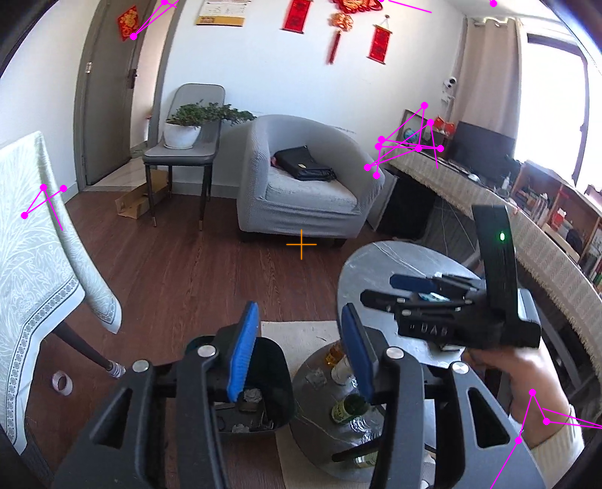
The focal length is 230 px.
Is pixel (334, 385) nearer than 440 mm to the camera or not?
No.
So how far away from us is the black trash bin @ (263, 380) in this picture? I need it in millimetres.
585
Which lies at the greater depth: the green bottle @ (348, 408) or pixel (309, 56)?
pixel (309, 56)
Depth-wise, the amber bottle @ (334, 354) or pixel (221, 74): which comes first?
amber bottle @ (334, 354)
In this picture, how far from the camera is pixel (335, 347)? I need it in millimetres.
580
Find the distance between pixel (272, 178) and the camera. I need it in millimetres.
1101
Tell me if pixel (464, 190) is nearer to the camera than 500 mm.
No.
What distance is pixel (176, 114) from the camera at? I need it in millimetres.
893
